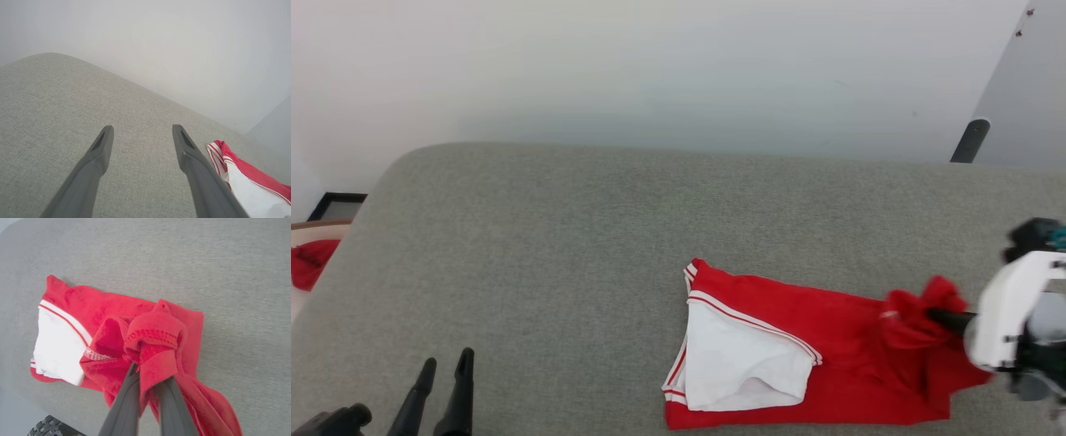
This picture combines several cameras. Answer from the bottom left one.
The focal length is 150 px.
Please report the distance between the lens and pixel (43, 322). A rough figure will do.
10 inches
What distance is pixel (27, 328) from the camera at? A rough figure will do.
13 inches
So which is further, the garment at (75, 306) or pixel (276, 419)?
the garment at (75, 306)
